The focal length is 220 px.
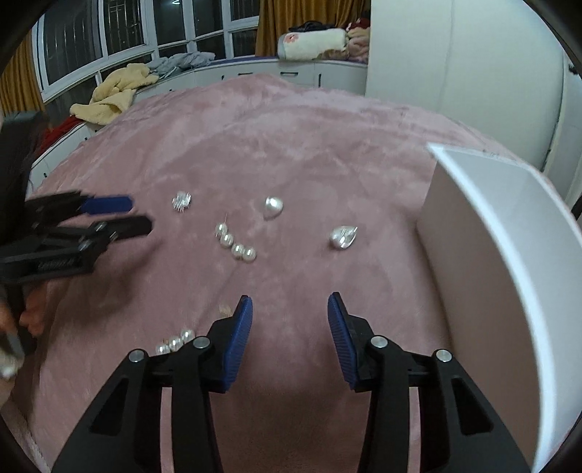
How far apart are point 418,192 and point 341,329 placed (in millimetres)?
230

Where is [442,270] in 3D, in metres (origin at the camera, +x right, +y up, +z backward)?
(0.131, -0.025, -0.160)

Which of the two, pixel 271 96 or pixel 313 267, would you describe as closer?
pixel 313 267

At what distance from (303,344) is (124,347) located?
0.142 metres

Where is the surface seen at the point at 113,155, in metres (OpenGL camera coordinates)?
(-0.282, 0.138, -0.252)

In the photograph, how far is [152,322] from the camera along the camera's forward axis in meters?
0.144

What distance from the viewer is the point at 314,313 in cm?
15.7

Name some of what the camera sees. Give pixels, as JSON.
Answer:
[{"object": "white box", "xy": [509, 255]}]

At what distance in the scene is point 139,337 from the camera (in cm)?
13.4

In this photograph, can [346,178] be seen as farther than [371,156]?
No

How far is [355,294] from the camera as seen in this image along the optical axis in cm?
16.5

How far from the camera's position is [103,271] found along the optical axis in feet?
0.510

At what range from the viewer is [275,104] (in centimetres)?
41.3

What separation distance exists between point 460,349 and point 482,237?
90 millimetres

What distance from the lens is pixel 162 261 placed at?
6.84 inches

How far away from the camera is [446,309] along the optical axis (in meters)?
0.150

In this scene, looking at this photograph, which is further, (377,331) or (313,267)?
(313,267)

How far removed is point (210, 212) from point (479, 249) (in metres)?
0.229
